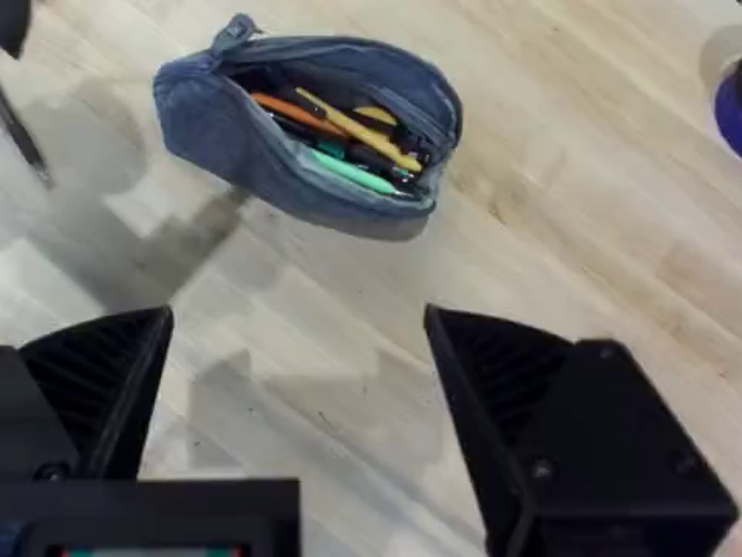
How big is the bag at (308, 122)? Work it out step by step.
Real size: about 23.0 cm
Opposite edges: (155, 84), (449, 158)
Size in the image = sqrt((449 - 155)^2 + (158 - 84)^2) = 303 px
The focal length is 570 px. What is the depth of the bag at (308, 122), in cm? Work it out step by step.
Distance = focal length * real size / size in the image = 570 * 23.0 / 303 = 43.3 cm
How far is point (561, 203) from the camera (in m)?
0.483
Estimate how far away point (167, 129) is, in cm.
43.2
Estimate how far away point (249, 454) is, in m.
0.434
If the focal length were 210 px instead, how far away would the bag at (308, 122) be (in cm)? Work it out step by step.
Distance = focal length * real size / size in the image = 210 * 23.0 / 303 = 15.9 cm
